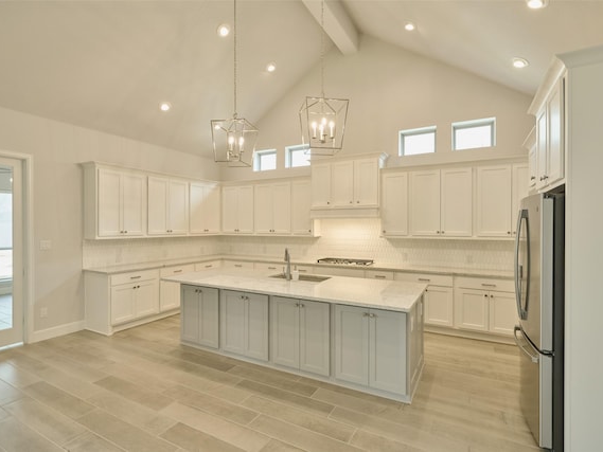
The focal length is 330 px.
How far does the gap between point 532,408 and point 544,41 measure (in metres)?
3.20

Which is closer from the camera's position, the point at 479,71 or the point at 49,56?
the point at 49,56

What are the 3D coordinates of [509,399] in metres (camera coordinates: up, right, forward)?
(-1.52, 1.81, 2.90)

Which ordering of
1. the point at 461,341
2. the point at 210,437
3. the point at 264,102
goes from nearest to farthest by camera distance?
the point at 210,437, the point at 461,341, the point at 264,102

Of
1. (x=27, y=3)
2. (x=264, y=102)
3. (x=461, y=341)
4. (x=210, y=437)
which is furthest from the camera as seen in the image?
(x=264, y=102)

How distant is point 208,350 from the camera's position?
12.8ft

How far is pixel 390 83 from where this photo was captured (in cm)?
553

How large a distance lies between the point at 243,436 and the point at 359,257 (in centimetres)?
384

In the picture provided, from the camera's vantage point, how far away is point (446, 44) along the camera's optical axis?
438 centimetres

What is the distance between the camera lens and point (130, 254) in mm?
5461

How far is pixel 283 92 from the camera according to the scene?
21.4 feet

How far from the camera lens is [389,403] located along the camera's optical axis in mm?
2799

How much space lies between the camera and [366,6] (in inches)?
177

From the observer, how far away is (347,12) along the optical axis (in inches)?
198

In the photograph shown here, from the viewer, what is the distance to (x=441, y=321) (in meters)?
4.61

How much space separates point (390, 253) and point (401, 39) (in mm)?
3356

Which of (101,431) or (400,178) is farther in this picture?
(400,178)

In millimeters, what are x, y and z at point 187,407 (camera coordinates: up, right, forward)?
(-1534, -970, 2739)

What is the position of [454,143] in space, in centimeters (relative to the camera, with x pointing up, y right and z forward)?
(129, 238, 515)

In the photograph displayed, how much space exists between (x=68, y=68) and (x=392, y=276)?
511 centimetres

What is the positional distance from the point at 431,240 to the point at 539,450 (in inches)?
128

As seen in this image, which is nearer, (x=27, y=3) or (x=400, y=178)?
(x=27, y=3)

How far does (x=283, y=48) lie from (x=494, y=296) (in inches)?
196
